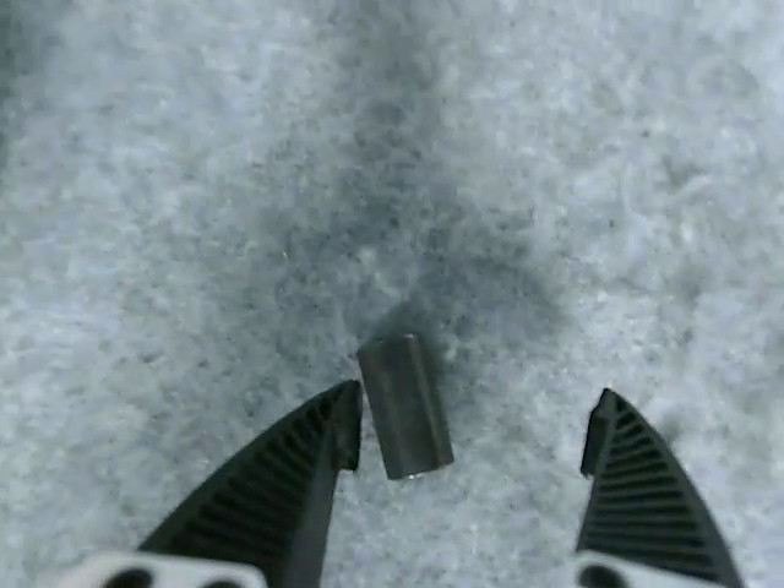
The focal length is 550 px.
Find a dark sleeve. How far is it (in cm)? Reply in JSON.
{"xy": [403, 407], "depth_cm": 13.9}
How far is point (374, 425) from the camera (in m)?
0.143
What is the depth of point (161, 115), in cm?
15.7
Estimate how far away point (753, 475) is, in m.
0.161
